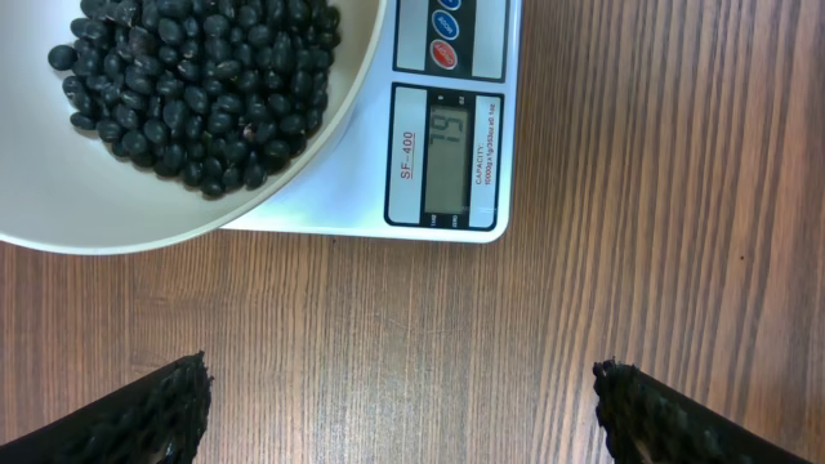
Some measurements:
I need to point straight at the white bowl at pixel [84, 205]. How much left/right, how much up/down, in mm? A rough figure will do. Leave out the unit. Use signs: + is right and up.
[-118, 16]
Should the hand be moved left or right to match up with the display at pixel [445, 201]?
right
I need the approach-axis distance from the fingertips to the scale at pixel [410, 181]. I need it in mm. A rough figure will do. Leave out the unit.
120
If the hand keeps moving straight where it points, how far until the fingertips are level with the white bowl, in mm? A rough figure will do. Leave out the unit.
67
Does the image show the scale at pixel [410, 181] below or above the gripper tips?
above
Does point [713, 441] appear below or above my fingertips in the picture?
below
